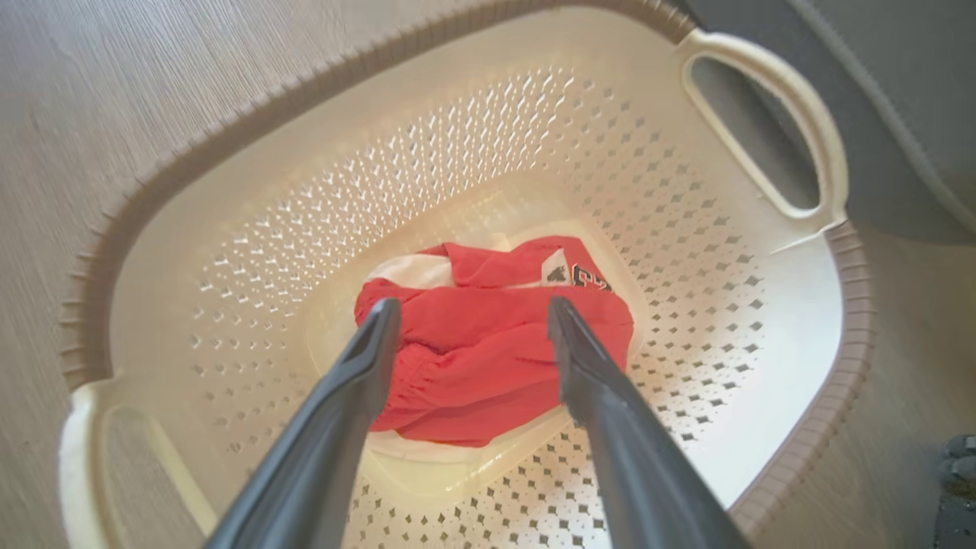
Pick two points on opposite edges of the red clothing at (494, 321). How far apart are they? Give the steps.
Physical size: about 11.8 cm
Endpoints: (484, 249), (509, 430)
Size in the image = sqrt((509 - 484)^2 + (430 - 249)^2) = 183 px
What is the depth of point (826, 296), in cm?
16.8
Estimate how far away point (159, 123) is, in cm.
28.9
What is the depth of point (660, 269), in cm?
26.1
